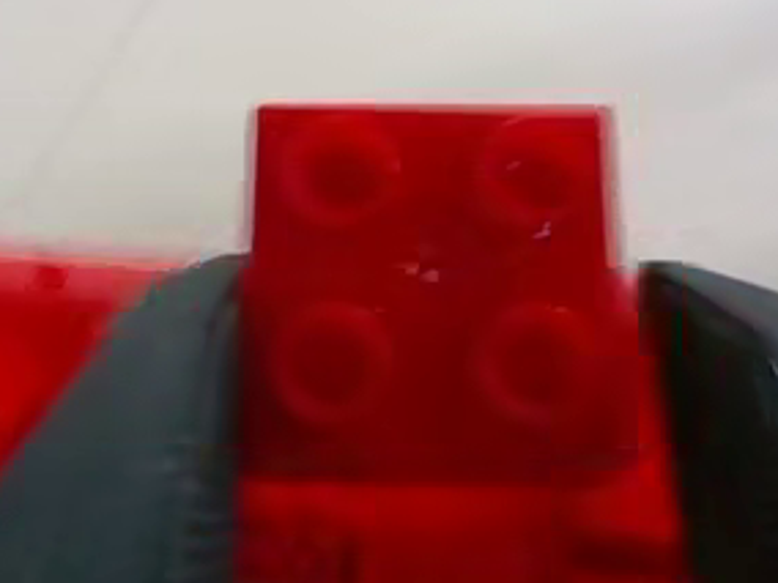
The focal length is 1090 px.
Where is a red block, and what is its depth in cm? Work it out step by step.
Pixel: (439, 321)
Edge pixels: (245, 291), (623, 296)
Size in the image = √((623 − 245)² + (296 − 291)²) = 378 px
Actual size ≈ 3.3 cm
Distance from the camera = focal length × actual size / size in the image = 1090 × 3.3 / 378 = 9.5 cm
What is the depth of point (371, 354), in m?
0.091
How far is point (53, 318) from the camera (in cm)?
20.3
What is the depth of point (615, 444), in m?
0.089
